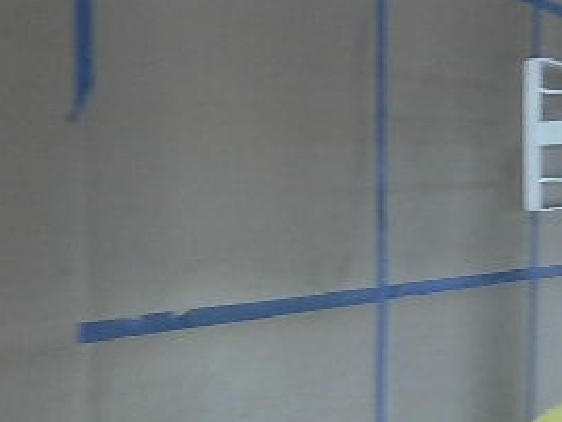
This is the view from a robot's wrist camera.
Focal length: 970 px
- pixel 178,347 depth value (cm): 52.5
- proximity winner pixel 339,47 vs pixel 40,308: pixel 40,308
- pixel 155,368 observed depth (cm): 51.1
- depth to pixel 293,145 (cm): 60.2
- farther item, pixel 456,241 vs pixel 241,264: pixel 456,241
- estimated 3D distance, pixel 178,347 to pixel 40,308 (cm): 8.8
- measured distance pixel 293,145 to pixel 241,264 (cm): 8.5
